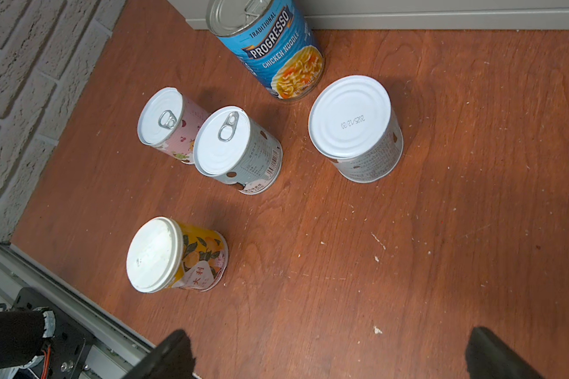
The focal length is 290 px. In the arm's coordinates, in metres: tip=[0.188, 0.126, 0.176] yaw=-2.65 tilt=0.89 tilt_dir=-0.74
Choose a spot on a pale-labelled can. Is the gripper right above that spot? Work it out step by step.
Pale-labelled can: pixel (237, 148)
Spot straight below the gripper: (405, 312)
Gap right in the image ≈ -0.144 m
Gap up in the image ≈ 0.144 m
Image right, in the arm's axes = (cos(yaw), sin(yaw)) = (cos(-2.65), sin(-2.65)) = (-0.882, -0.472)
Image up, in the arm's axes = (-sin(yaw), cos(yaw)) = (0.472, -0.882)
Move = gap right × image right + gap up × image up = -0.144 × (-0.882, -0.472) + 0.144 × (0.472, -0.882) = (0.195, -0.059) m
New position = tip + move = (0.188, 0.126) + (0.195, -0.059) = (0.383, 0.067) m
Distance to move = √(0.195² + (-0.059)²) = 0.204 m
Lined up (within 0.02 m)? 0.204 ≥ 0.02, so no
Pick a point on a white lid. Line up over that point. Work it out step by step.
White lid: pixel (352, 105)
Spot straight below the gripper: (405, 312)
Gap right in the image ≈ -0.021 m
Gap up in the image ≈ 0.160 m
Image right, in the arm's axes = (cos(yaw), sin(yaw)) = (cos(-2.65), sin(-2.65)) = (-0.882, -0.472)
Image up, in the arm's axes = (-sin(yaw), cos(yaw)) = (0.472, -0.882)
Move = gap right × image right + gap up × image up = -0.021 × (-0.882, -0.472) + 0.160 × (0.472, -0.882) = (0.094, -0.131) m
New position = tip + move = (0.188, 0.126) + (0.094, -0.131) = (0.282, -0.005) m
Distance to move = √(0.094² + (-0.131)²) = 0.161 m
Lined up already (within 0.02 m)? 0.161 ≥ 0.02, so no
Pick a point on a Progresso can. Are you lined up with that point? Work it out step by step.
Progresso can: pixel (254, 16)
Spot straight below the gripper: (405, 312)
Gap right in the image ≈ -0.098 m
Gap up in the image ≈ 0.242 m
Image right, in the arm's axes = (cos(yaw), sin(yaw)) = (cos(-2.65), sin(-2.65)) = (-0.882, -0.472)
Image up, in the arm's axes = (-sin(yaw), cos(yaw)) = (0.472, -0.882)
Move = gap right × image right + gap up × image up = -0.098 × (-0.882, -0.472) + 0.242 × (0.472, -0.882) = (0.201, -0.167) m
New position = tip + move = (0.188, 0.126) + (0.201, -0.167) = (0.389, -0.041) m
Distance to move = √(0.201² + (-0.167)²) = 0.261 m
Lined up (within 0.02 m)? 0.261 ≥ 0.02, so no
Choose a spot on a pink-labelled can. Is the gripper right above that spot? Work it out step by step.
Pink-labelled can: pixel (173, 117)
Spot straight below the gripper: (405, 312)
Gap right in the image ≈ -0.246 m
Gap up in the image ≈ 0.203 m
Image right, in the arm's axes = (cos(yaw), sin(yaw)) = (cos(-2.65), sin(-2.65)) = (-0.882, -0.472)
Image up, in the arm's axes = (-sin(yaw), cos(yaw)) = (0.472, -0.882)
Move = gap right × image right + gap up × image up = -0.246 × (-0.882, -0.472) + 0.203 × (0.472, -0.882) = (0.313, -0.063) m
New position = tip + move = (0.188, 0.126) + (0.313, -0.063) = (0.501, 0.063) m
Distance to move = √(0.313² + (-0.063)²) = 0.319 m
Lined up (within 0.02 m)? 0.319 ≥ 0.02, so no
